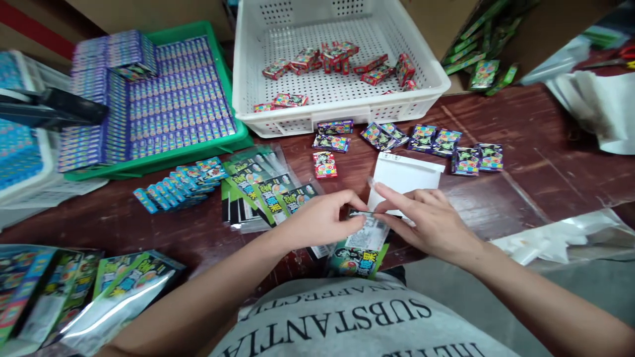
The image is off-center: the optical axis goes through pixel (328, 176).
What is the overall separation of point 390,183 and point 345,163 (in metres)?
0.116

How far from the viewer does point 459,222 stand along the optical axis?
18.2cm

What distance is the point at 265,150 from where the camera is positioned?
15.06 inches

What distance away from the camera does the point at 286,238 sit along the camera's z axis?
176 millimetres

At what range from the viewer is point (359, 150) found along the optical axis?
1.239 feet

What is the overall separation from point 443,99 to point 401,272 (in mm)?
591

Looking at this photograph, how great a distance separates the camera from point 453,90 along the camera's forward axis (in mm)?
406

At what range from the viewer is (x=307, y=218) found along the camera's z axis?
184 mm

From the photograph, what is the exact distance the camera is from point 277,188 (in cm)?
34.9

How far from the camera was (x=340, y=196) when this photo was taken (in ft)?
0.701

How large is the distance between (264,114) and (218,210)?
293 millimetres

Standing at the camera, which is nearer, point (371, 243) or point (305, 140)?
point (371, 243)

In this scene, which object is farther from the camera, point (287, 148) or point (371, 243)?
point (287, 148)

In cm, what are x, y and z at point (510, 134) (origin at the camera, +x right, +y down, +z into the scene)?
(42.4, -13.1, 36.8)

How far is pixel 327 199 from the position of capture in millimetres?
205

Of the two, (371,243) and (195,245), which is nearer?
(371,243)

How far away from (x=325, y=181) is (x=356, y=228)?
0.568ft

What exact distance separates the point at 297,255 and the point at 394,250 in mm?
190

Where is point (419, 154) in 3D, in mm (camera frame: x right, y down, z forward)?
(209, -69, 367)

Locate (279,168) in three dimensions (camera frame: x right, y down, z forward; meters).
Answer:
(-0.115, -0.026, 0.367)

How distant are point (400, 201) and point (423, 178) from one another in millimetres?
203
